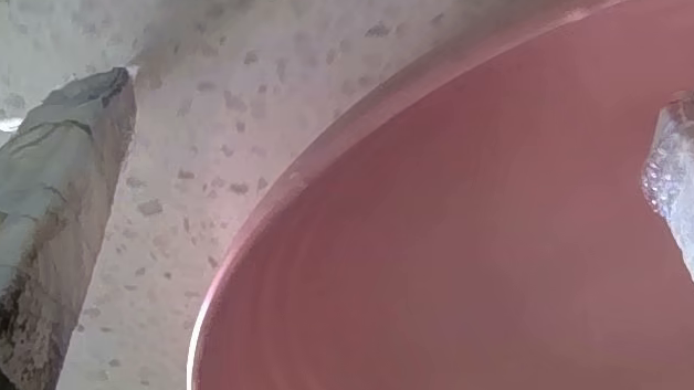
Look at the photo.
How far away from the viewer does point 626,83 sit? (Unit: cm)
13.8 cm
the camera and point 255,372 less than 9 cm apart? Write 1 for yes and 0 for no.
0
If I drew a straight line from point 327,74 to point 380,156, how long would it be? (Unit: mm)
19 mm
